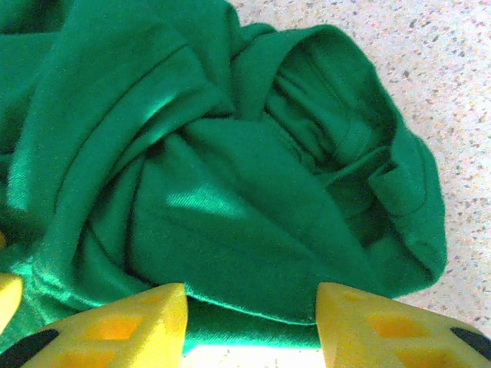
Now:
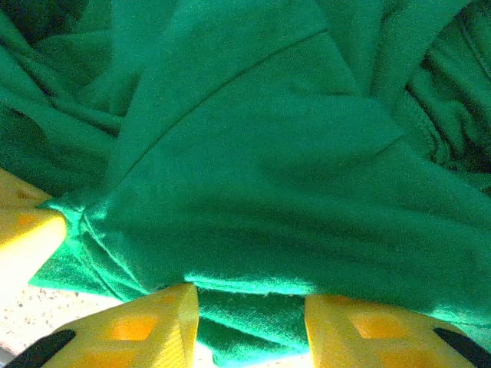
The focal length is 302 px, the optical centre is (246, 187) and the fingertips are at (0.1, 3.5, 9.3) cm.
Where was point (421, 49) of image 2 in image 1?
[269, 78]
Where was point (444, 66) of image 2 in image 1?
[290, 91]
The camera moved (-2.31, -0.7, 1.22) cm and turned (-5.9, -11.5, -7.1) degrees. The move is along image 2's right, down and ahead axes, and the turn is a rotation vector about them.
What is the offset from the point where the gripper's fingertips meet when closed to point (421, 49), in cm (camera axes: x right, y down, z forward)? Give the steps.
Same point in image 1: (269, 78)
Lens distortion: small
Without the rotation = (269, 78) rotated by (5.9, 11.5, 7.1) degrees = (351, 44)
Shift in x = 351 - 421 = -70 px
Pixels from centre = 351 - 246 = 105 px
Depth = (focal length × move right - pixels from centre × move ahead) / shift = (302 × (-2.31) - 105 × 1.22) / (-70) = (-697.62 - 128.1) / (-70) = -825.72 / (-70) = 11.8 cm
Right of the camera = (x - centre x) × depth / focal length = (421 - 246) × 11.8 / 302 = 6.8 cm
Down from the camera = (y - centre y) × depth / focal length = (49 - 187) × 11.8 / 302 = -5.4 cm
Offset = (right, down, depth) - fingertips = (6.8, -5.4, 11.8) - (0.1, 3.5, 9.3) = (6.7, -8.9, 2.5) cm
Is that point where the fingertips would close? no
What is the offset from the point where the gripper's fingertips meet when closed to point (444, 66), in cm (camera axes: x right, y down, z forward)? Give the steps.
Same point in image 1: (290, 91)
Lens distortion: small
Without the rotation = (290, 91) rotated by (5.9, 11.5, 7.1) degrees = (373, 60)
Shift in x = 373 - 444 = -71 px
Pixels from centre = 373 - 246 = 127 px
Depth = (focal length × move right - pixels from centre × move ahead) / shift = (302 × (-2.31) - 127 × 1.22) / (-71) = (-697.62 - 154.94) / (-71) = -852.56 / (-71) = 12.0 cm
Right of the camera ≈ 8.0 cm
Down from the camera ≈ -4.9 cm
Offset = (right, down, depth) - fingertips = (8.0, -4.9, 12.0) - (0.1, 3.5, 9.3) = (7.9, -8.4, 2.7) cm
Is that point where the fingertips would close? no
